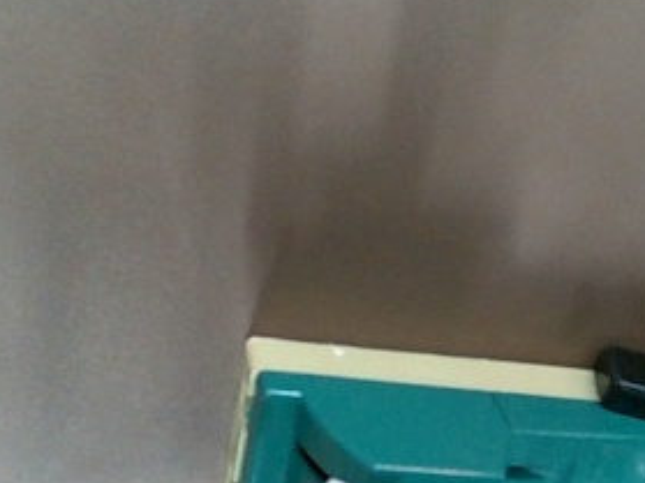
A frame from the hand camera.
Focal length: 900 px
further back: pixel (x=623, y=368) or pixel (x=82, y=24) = pixel (x=623, y=368)
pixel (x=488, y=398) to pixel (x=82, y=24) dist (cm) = 11.1
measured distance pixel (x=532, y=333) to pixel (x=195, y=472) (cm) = 8.6
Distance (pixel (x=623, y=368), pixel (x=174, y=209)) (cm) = 10.6
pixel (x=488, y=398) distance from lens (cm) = 19.1
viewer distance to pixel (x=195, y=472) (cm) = 20.8
